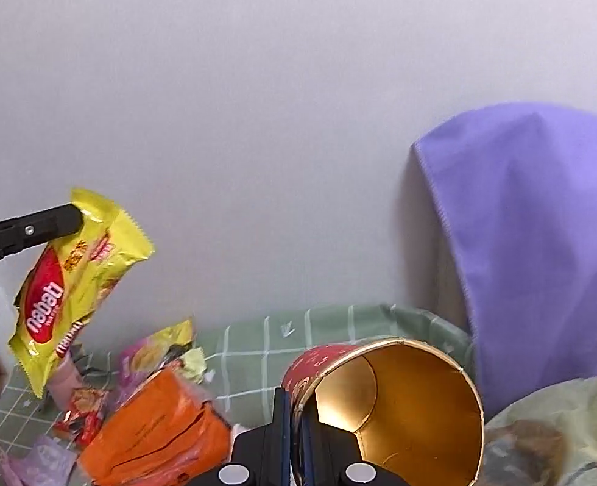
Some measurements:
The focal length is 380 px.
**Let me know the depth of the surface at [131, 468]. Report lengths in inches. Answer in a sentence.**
The distance from the camera to the surface at [131, 468] is 11.2 inches.

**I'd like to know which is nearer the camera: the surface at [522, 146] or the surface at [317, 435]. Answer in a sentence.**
The surface at [522, 146] and the surface at [317, 435] differ in depth, and the closer of them is the surface at [317, 435].

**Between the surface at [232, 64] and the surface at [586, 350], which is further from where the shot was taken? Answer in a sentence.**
Of the two, the surface at [586, 350] and the surface at [232, 64], the farther is the surface at [232, 64].

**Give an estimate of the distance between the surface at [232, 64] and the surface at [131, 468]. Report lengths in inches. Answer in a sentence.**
The actual distance between the surface at [232, 64] and the surface at [131, 468] is close to 15.7 inches.

